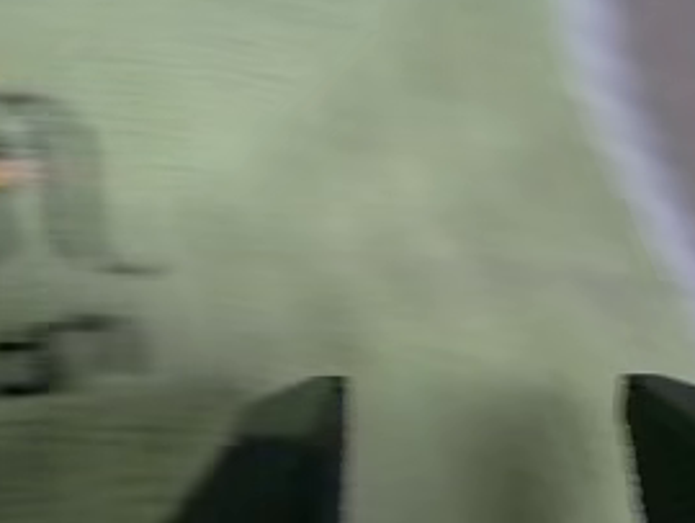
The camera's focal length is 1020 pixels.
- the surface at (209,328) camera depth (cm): 13.2
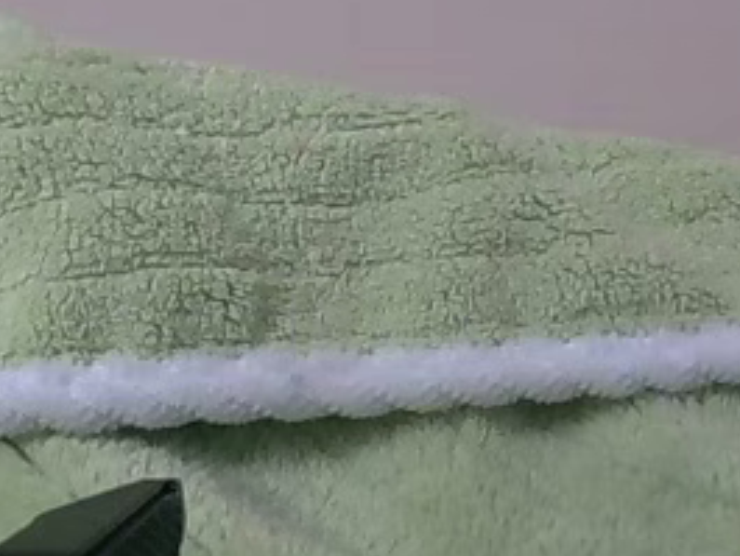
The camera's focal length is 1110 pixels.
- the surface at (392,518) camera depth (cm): 14.4
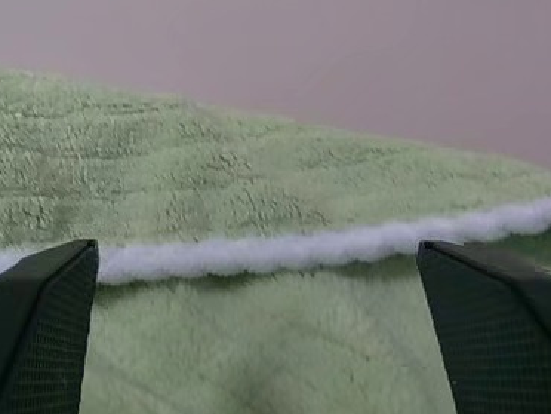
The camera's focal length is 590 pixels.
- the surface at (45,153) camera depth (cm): 14.4
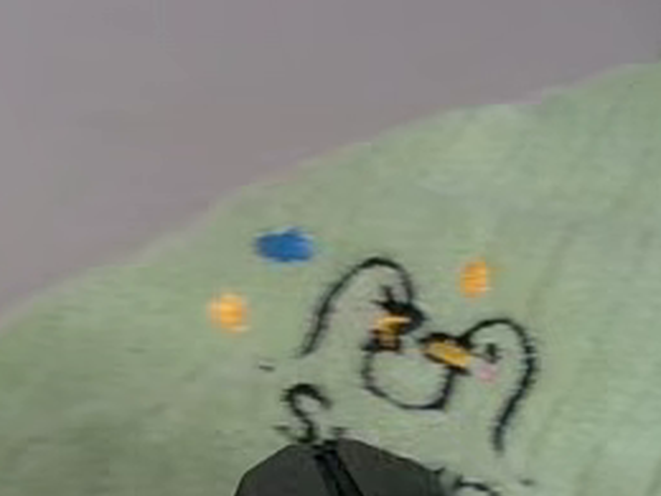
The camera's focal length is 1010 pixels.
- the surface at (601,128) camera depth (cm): 25.1
